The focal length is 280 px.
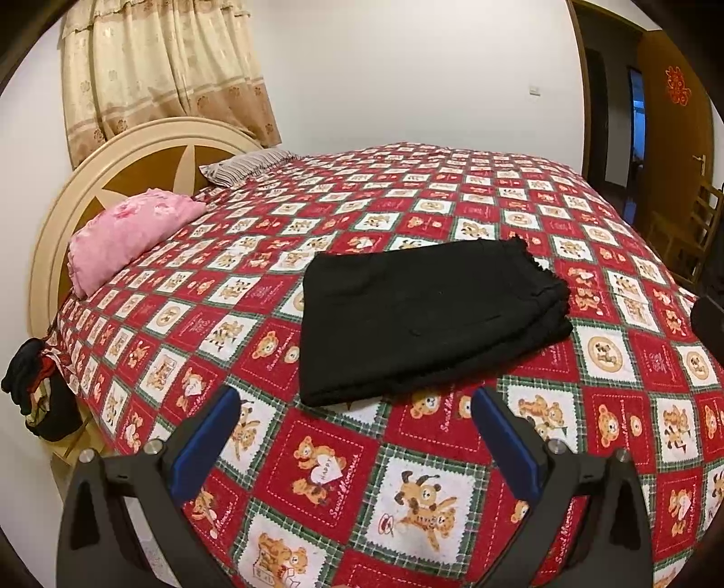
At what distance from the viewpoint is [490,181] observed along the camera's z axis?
0.68 m

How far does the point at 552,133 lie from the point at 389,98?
1.28 m

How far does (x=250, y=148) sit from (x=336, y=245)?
1.64m

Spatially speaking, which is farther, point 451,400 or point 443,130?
point 443,130

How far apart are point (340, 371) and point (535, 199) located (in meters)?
0.66

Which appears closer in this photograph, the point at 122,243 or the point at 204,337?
the point at 204,337

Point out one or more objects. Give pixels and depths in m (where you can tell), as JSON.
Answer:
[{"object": "black pants", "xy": [426, 317], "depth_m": 0.282}, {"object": "red bear-patterned bedspread", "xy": [407, 475], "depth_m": 0.188}, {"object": "round headboard", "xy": [113, 154]}, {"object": "striped pillow", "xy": [245, 168], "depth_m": 1.318}, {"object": "pink pillow", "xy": [127, 235], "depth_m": 0.687}]

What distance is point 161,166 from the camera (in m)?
1.07

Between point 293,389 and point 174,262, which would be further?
point 174,262

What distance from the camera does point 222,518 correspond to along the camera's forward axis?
0.574ft

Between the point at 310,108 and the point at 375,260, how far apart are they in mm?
2095

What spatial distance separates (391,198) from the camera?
622mm

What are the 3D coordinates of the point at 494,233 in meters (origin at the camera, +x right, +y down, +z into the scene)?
(0.254, -0.135, 0.440)

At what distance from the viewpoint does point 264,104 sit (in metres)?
1.58

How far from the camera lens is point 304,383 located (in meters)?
0.24

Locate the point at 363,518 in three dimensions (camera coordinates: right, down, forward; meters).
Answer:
(0.007, 0.160, 0.168)

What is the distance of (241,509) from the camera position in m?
0.18

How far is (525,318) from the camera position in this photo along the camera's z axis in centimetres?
23.9
